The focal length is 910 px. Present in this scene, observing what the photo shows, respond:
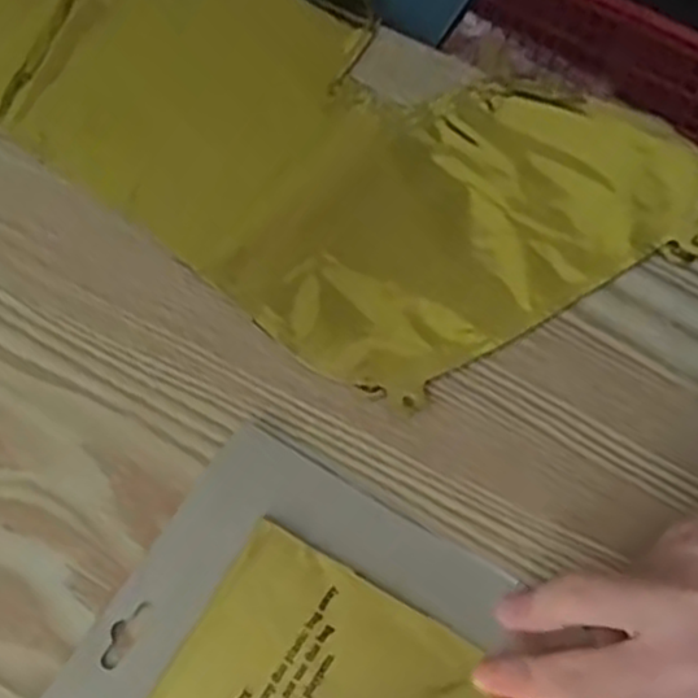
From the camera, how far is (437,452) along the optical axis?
374 mm

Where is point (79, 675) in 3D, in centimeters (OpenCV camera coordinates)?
(-9.7, 11.8, 31.4)

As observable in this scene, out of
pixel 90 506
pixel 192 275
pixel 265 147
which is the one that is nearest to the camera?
pixel 90 506

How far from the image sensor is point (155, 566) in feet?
1.11

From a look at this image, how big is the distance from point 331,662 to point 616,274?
0.715 feet

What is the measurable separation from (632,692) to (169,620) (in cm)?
16.1

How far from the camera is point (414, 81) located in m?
0.48

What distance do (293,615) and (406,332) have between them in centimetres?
13.7

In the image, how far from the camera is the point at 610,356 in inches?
15.97

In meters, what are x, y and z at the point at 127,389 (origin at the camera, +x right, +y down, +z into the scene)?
(-0.093, 0.017, 0.378)

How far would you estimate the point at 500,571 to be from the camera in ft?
1.15

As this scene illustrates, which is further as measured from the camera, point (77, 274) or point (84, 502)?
point (77, 274)

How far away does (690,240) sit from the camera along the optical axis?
436 mm

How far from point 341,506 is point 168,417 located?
3.20 inches

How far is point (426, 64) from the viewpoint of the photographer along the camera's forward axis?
487 mm

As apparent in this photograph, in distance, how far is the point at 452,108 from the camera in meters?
0.46

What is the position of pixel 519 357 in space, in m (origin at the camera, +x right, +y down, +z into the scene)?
(0.072, 0.005, 0.401)

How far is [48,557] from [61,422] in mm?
58

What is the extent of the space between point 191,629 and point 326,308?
0.15 m

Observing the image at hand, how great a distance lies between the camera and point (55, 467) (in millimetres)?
357

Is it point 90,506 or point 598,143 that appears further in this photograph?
point 598,143

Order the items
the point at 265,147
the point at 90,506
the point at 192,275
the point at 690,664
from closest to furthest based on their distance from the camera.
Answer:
the point at 690,664 → the point at 90,506 → the point at 192,275 → the point at 265,147
